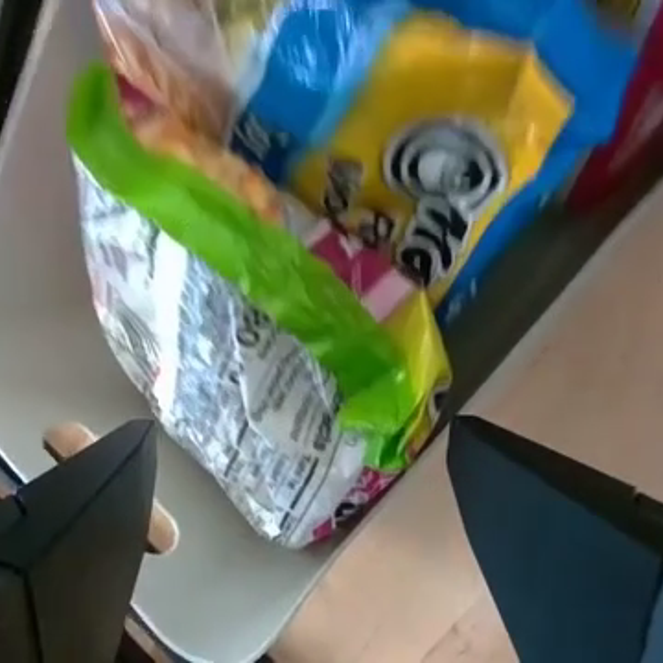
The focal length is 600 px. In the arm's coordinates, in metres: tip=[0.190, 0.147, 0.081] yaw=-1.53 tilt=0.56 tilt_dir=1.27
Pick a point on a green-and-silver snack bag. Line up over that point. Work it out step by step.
Green-and-silver snack bag: at (244, 350)
Going straight down, the gripper lands at: (329, 423)
Offset right in the image ≈ -0.017 m
Offset up in the image ≈ 0.014 m
Image right, in the arm's axes = (cos(yaw), sin(yaw)) = (cos(-1.53), sin(-1.53)) = (0.041, -0.999)
Image up, in the arm's axes = (-sin(yaw), cos(yaw)) = (0.999, 0.041)
Move = offset right · image right + offset up · image up = -0.017 · (0.041, -0.999) + 0.014 · (0.999, 0.041) = (0.013, 0.018) m
New position = tip + move = (0.190, 0.147) + (0.013, 0.018) = (0.203, 0.165) m
Length of the move = √(0.013² + 0.018²) = 0.022 m
Lined up to begin with (within 0.02 m)? 0.022 ≥ 0.02, so no
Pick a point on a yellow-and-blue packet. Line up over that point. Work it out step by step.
Yellow-and-blue packet: at (428, 127)
Going straight down, the gripper lands at: (329, 423)
Offset right in the image ≈ 0.016 m
Offset up in the image ≈ 0.055 m
Image right, in the arm's axes = (cos(yaw), sin(yaw)) = (cos(-1.53), sin(-1.53)) = (0.041, -0.999)
Image up, in the arm's axes = (-sin(yaw), cos(yaw)) = (0.999, 0.041)
Move = offset right · image right + offset up · image up = 0.016 · (0.041, -0.999) + 0.055 · (0.999, 0.041) = (0.056, -0.014) m
New position = tip + move = (0.190, 0.147) + (0.056, -0.014) = (0.246, 0.133) m
Length of the move = √(0.056² + (-0.014)²) = 0.058 m
Lined up to begin with (within 0.02 m)? 0.058 ≥ 0.02, so no
